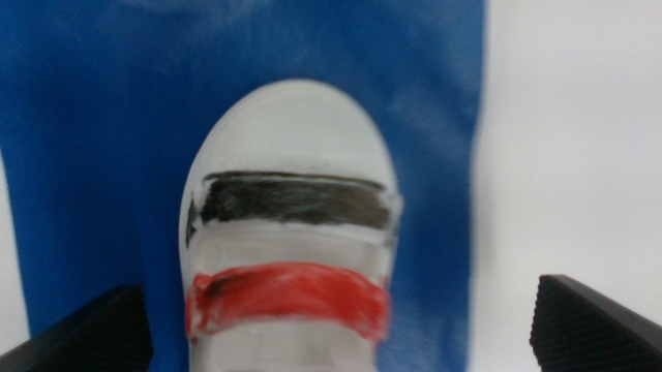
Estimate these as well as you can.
Query: Determine whether the shoe at (290, 248) is within 2 in of the end-effector fingertips.
Result: Yes.
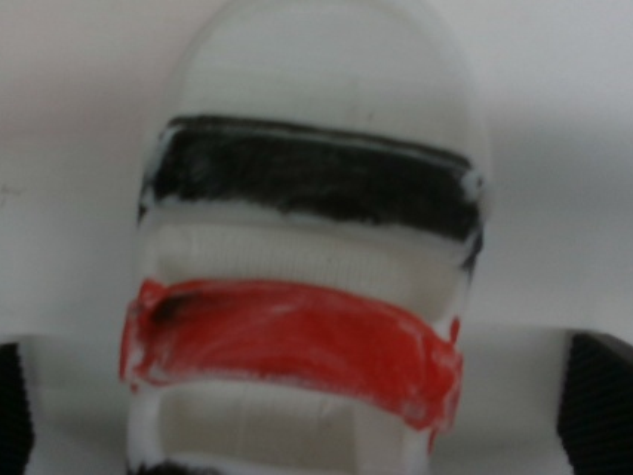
Query: Determine whether the shoe at (312, 223) is within 0.9 in of the end-effector fingertips.
Result: No.
